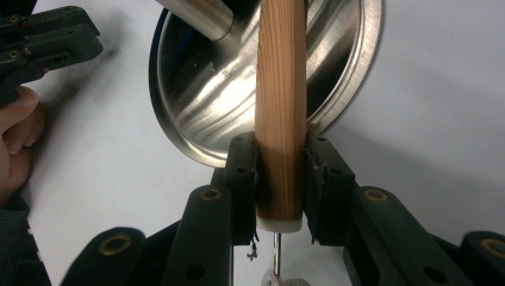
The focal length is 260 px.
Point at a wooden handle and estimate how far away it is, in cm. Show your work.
Position in the image: (281, 85)
Endpoints: (255, 116), (305, 116)
Apparent size = 305 - 255 = 50 px
Real size ≈ 1.8 cm
Distance from the camera = focal length × real size / apparent size = 260 × 1.8 / 50 = 9.4 cm
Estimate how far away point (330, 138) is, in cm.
11.8
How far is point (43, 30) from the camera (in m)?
0.18
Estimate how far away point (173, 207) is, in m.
0.16
